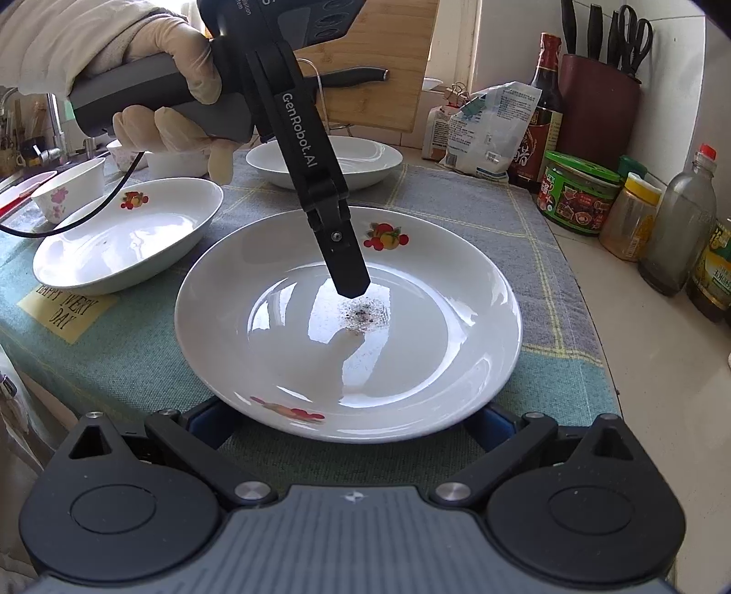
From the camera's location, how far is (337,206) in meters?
0.138

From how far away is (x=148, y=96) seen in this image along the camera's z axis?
0.450 ft

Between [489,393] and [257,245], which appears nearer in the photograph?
[489,393]

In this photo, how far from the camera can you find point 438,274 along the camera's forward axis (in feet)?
0.668

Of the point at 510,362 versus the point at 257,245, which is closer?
the point at 510,362

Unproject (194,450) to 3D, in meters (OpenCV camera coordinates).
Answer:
(-0.036, 0.031, 0.068)

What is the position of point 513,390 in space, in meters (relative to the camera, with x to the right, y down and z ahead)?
(0.088, 0.042, 0.168)

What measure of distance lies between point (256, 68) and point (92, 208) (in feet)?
0.899

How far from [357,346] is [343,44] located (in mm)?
490

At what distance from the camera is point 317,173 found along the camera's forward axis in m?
0.126

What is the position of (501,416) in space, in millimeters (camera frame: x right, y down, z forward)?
(49, 34, 101)

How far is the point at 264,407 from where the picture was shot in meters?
0.119

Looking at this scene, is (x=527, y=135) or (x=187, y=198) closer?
(x=187, y=198)

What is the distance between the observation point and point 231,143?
0.174 m

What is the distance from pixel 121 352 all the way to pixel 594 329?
327mm

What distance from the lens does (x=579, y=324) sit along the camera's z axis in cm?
20.9

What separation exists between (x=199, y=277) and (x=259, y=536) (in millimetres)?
149

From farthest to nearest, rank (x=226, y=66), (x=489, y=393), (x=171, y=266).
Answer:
1. (x=171, y=266)
2. (x=226, y=66)
3. (x=489, y=393)

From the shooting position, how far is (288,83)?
113mm

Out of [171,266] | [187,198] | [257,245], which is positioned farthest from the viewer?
[187,198]

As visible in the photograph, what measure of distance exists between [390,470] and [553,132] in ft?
1.537

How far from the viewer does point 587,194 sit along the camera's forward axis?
303 mm

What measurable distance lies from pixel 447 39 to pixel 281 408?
691mm
